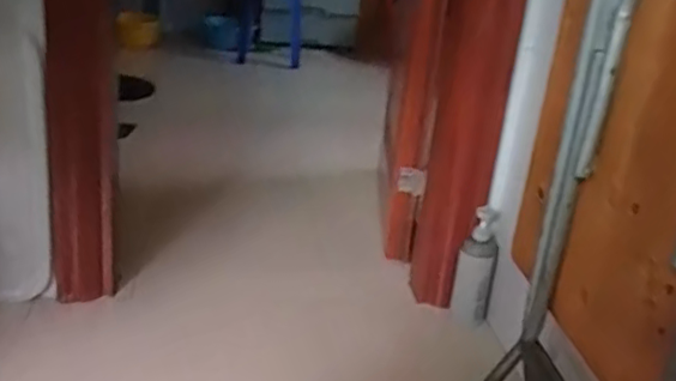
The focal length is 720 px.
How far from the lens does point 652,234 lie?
0.93 m

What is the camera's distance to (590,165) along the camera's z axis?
106.1cm

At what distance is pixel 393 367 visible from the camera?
5.158 feet

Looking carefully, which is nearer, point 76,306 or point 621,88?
point 621,88

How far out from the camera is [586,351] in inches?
43.42

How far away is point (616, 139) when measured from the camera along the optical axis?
1002 mm

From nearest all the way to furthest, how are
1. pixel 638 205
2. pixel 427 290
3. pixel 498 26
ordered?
1. pixel 638 205
2. pixel 498 26
3. pixel 427 290

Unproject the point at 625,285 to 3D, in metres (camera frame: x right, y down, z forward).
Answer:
(0.395, 0.131, 0.996)

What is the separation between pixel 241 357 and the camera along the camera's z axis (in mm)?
1568

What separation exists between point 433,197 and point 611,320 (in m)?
0.67

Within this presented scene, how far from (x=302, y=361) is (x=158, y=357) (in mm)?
309

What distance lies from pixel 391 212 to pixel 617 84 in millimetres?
919

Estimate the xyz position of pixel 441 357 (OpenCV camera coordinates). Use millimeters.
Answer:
(225, 364, 1573)

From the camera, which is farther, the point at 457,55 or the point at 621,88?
the point at 457,55

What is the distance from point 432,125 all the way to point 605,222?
0.70 metres

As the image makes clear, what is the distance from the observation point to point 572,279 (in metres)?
1.12

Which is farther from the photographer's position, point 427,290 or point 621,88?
point 427,290

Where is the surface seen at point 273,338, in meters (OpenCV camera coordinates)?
(-0.144, 0.333, 1.627)

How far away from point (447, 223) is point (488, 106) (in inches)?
10.93

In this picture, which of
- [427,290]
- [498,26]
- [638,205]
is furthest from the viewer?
[427,290]

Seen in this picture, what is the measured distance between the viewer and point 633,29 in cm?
96.4

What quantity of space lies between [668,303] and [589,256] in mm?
207

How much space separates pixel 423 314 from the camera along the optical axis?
5.479ft
